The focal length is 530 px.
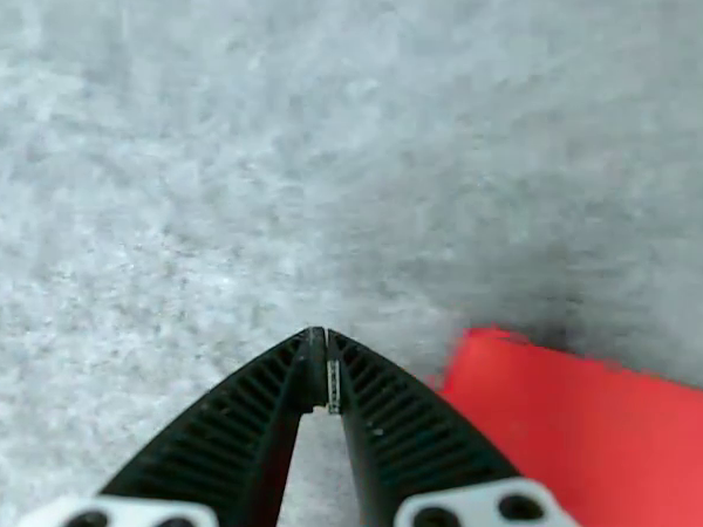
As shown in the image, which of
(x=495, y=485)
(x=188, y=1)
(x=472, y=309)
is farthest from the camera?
(x=472, y=309)

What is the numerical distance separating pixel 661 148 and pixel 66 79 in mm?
141

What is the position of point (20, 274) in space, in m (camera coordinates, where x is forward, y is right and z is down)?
(0.132, -0.082, 0.003)

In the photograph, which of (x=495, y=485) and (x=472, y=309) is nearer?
(x=495, y=485)

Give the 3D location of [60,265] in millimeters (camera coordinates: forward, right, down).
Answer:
(132, -72, 0)

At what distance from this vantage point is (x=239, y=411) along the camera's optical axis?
0.322ft

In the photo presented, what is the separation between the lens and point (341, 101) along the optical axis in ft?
0.407

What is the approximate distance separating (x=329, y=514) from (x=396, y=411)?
0.253 feet

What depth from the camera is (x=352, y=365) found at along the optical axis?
4.56 inches

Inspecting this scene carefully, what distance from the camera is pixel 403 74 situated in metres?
0.123

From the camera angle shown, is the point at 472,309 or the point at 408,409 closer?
the point at 408,409

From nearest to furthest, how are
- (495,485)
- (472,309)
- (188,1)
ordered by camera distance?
(495,485) < (188,1) < (472,309)

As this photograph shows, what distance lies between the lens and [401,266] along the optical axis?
137mm

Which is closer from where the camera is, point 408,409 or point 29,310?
point 408,409

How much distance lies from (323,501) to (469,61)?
127 millimetres

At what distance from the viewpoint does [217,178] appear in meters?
0.128

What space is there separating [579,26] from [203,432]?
11.7 cm

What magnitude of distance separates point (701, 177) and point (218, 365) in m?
0.132

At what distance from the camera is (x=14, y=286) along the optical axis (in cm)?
13.3

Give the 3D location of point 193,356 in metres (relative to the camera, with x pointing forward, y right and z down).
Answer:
(0.142, -0.042, 0.025)

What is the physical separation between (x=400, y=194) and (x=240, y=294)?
0.048 metres

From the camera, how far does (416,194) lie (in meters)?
0.131

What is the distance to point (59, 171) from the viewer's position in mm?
126
